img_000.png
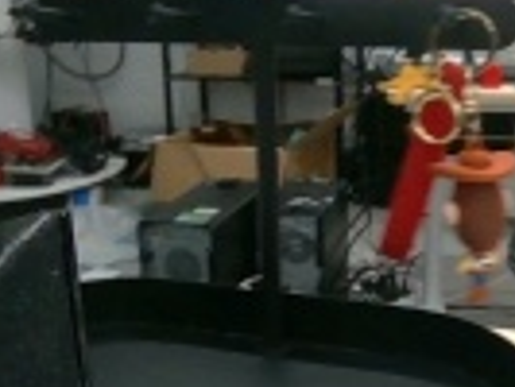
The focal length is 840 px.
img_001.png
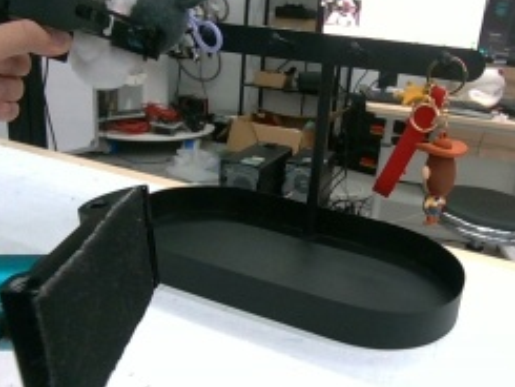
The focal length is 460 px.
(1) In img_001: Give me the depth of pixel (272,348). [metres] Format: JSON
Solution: {"result_m": 0.30}
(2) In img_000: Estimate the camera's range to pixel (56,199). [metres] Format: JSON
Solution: {"result_m": 3.02}
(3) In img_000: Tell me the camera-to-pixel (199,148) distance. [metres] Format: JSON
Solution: {"result_m": 2.79}
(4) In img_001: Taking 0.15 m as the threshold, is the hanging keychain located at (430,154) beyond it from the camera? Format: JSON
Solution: {"result": true}
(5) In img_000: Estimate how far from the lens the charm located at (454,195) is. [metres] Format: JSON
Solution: {"result_m": 0.37}
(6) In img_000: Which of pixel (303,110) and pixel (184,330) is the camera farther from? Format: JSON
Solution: {"result": "pixel (303,110)"}
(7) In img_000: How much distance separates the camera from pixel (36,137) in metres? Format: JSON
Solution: {"result_m": 3.06}
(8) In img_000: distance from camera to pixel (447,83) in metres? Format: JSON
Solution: {"result_m": 0.36}
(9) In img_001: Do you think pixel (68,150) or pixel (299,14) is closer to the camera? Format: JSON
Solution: {"result": "pixel (68,150)"}
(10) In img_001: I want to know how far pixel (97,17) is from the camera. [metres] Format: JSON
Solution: {"result_m": 0.32}
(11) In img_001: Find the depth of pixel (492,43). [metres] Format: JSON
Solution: {"result_m": 1.64}
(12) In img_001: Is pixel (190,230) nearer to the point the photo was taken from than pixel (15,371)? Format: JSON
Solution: {"result": false}
